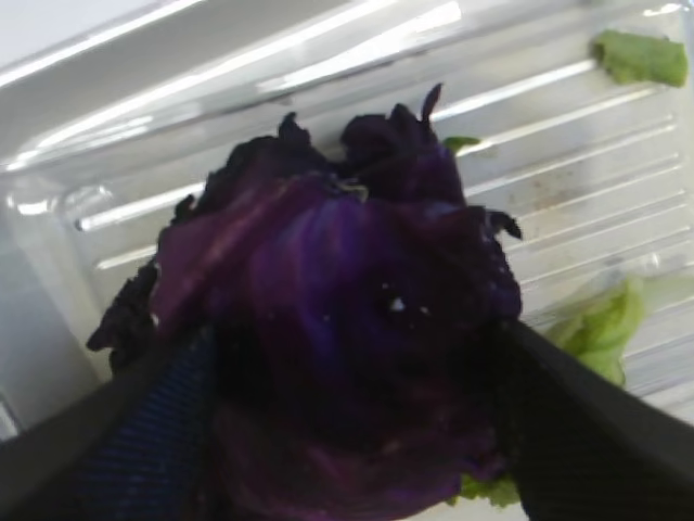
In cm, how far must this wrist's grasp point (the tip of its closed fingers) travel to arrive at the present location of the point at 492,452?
3.8

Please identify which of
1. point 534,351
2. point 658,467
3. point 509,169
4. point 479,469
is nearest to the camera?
point 658,467

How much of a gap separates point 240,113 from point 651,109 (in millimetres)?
111

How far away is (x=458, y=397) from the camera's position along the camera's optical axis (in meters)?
0.11

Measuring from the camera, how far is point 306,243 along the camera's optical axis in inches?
4.16

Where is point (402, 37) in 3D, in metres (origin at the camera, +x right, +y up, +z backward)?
(0.014, 0.051, -0.136)

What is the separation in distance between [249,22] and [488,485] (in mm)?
132

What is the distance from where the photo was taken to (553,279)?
15.5 centimetres

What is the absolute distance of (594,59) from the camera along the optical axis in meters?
0.14

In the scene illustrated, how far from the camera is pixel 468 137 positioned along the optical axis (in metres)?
0.14

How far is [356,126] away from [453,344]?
0.185ft

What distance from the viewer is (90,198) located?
138 mm

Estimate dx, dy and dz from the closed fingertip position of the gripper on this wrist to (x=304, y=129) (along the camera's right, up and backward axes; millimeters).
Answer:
(-12, 53, -6)

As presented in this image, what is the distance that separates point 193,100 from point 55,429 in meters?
0.09

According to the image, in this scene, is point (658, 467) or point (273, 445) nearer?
point (658, 467)

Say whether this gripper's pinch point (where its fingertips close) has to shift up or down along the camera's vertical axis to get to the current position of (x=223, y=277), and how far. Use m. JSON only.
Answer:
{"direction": "up", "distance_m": 0.019}

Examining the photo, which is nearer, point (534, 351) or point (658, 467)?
point (658, 467)

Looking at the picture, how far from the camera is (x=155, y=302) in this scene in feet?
0.37

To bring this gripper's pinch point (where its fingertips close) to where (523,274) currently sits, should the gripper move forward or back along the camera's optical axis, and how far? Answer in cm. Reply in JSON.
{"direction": "forward", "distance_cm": 3.2}

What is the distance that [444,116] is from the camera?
142 millimetres

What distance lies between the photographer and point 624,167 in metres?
0.15

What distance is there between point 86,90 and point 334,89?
6.1 cm

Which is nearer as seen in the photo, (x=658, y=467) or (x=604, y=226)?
(x=658, y=467)

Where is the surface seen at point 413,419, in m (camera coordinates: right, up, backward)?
(0.014, -0.038, -0.110)

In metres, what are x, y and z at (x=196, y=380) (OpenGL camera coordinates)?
(-0.030, -0.029, -0.106)

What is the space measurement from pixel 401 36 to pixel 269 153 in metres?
0.05

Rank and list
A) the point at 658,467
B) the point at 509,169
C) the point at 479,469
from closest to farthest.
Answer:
the point at 658,467
the point at 479,469
the point at 509,169
